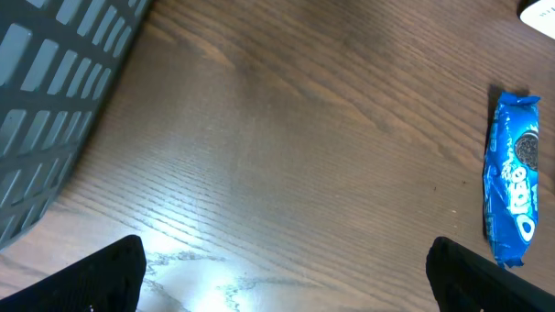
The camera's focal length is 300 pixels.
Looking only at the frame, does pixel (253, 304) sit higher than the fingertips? no
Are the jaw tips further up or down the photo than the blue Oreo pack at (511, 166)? down
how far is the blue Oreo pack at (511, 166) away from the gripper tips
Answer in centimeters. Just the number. 34.7
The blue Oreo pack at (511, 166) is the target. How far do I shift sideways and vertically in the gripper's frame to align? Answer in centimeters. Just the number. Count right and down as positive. 25.5, 9.2
